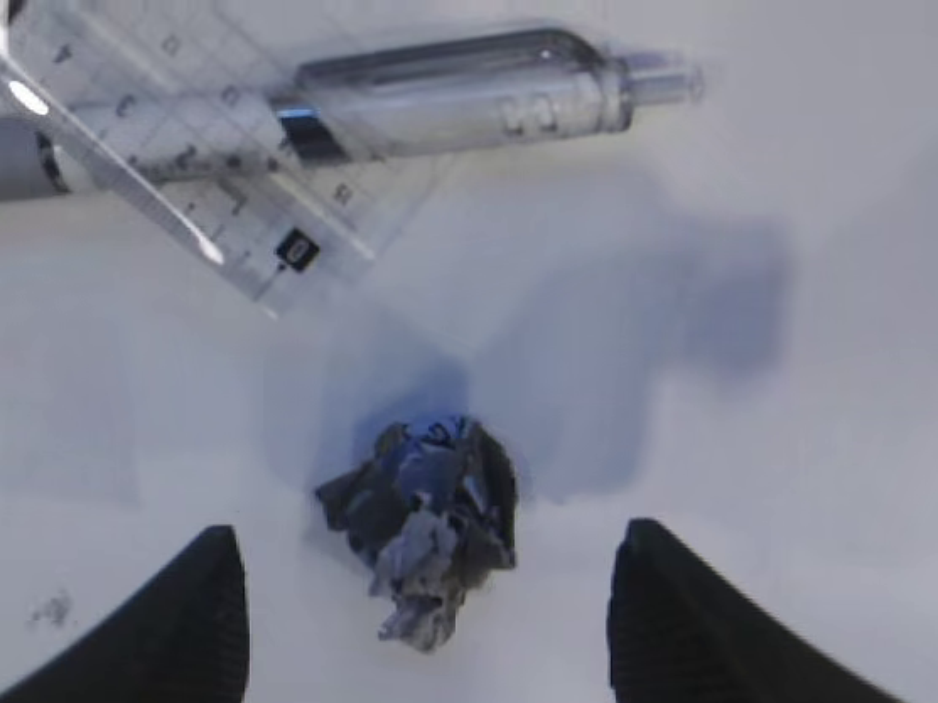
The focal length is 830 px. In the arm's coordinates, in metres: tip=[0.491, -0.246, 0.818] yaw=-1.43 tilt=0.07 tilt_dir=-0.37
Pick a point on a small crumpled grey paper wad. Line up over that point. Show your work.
Small crumpled grey paper wad: pixel (425, 526)
Where the gripper would land: (423, 546)
Gap right in the picture ≈ 0.000 m
Gap up in the picture ≈ 0.003 m
Picture right, in the arm's axes = (cos(yaw), sin(yaw)) = (cos(-1.43), sin(-1.43)) = (0.140, -0.990)
Picture up, in the arm's axes = (-sin(yaw), cos(yaw)) = (0.990, 0.140)
Move = gap right × picture right + gap up × picture up = 0.000 × (0.140, -0.990) + 0.003 × (0.990, 0.140) = (0.003, 0.000) m
New position = tip + move = (0.491, -0.246) + (0.003, 0.000) = (0.494, -0.246) m
Length of the move = √(0.003² + 0.000²) = 0.003 m
Lined up before the move (within 0.02 m)? 0.003 < 0.02, so yes
